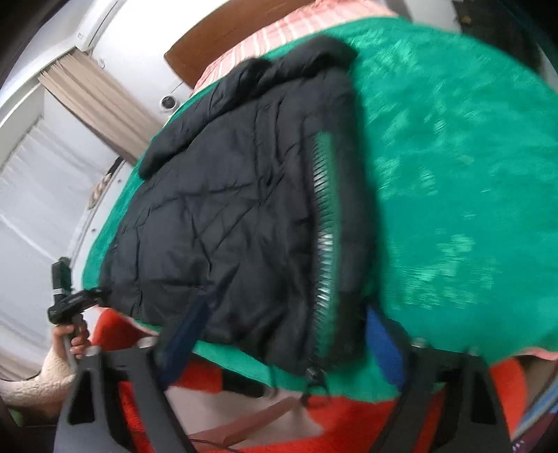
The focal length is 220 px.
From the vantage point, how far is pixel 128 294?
0.225 meters

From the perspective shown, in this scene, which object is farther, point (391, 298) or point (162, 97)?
point (162, 97)

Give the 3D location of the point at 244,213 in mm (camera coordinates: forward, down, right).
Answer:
(157, -19, -27)

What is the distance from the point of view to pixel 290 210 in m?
0.126

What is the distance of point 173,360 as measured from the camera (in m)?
0.061

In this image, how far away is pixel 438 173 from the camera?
0.115 m

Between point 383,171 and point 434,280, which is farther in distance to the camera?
point 383,171

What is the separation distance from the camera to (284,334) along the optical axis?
0.383 ft

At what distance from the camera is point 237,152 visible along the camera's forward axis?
0.190 metres

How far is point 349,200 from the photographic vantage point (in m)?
0.118

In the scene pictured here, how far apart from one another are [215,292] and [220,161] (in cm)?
12.1

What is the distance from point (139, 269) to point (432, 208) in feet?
0.937

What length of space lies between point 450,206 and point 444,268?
0.135ft

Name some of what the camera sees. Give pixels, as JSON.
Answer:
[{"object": "brown wooden headboard", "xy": [195, 56]}, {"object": "sleeve", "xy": [38, 379]}]

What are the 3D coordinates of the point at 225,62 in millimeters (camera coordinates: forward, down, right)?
(1153, -1318, -416)

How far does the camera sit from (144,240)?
0.212m

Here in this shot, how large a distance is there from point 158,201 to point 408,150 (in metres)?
0.269

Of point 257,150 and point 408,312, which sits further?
point 257,150
